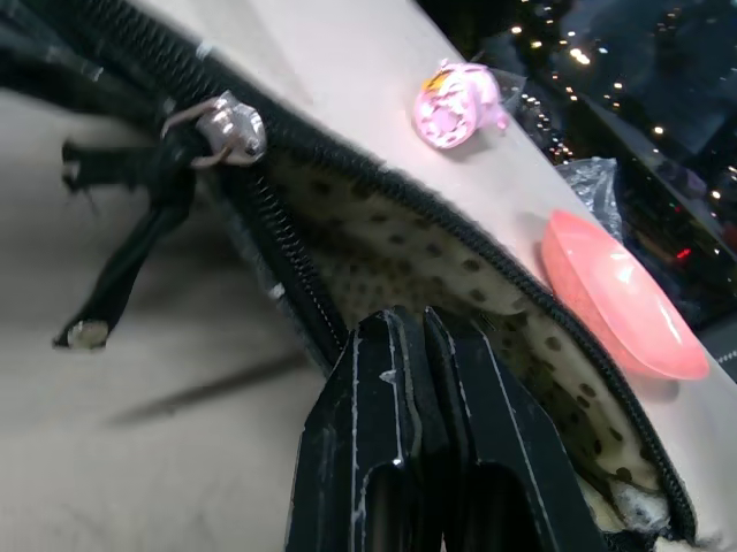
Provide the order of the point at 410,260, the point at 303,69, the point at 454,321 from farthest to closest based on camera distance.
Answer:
1. the point at 303,69
2. the point at 410,260
3. the point at 454,321

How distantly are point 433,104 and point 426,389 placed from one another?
1.077 feet

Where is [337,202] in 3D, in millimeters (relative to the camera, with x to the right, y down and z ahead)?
(-5, -16, 99)

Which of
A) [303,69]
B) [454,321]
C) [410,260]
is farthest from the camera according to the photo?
[303,69]

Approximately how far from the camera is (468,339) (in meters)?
0.076

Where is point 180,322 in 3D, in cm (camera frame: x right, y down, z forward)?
(-5.8, 1.5, 14.3)

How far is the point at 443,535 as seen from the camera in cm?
6.1

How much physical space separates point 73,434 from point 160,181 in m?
0.069

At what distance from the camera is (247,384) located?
0.146 m

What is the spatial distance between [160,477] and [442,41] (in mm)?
686

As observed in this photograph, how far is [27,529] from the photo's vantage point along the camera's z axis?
0.096 meters

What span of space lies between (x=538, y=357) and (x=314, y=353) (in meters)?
0.050

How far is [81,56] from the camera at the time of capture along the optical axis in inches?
3.41

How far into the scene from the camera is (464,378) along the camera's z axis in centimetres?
6.6

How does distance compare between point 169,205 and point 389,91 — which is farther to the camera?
point 389,91

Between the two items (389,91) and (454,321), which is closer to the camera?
(454,321)

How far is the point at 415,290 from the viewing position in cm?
11.3

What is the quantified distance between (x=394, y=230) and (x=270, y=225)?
2.7cm

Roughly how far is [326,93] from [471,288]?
0.261m

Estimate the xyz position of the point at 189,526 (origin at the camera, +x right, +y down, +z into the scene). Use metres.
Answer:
(-0.044, 0.063, 0.113)

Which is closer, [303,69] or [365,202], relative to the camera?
[365,202]

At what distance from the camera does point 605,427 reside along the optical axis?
0.109 m

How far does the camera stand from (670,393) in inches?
14.10
